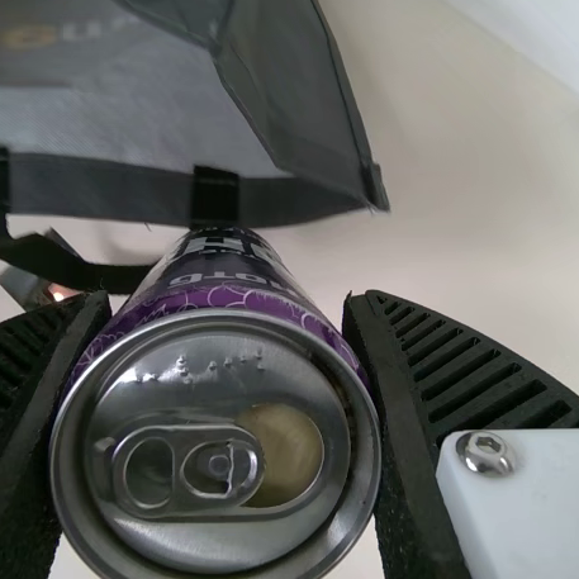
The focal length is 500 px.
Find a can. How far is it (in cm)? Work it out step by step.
Pixel: (217, 451)
Opposite edges: (62, 403), (370, 403)
Span in the image = 370 − 62 = 308 px
Actual span ≈ 5.0 cm
Depth = focal length × actual span / span in the image = 500 × 5.0 / 308 = 8.1 cm
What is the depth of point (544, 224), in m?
0.385
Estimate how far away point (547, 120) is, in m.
0.404
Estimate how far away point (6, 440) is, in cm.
7.3
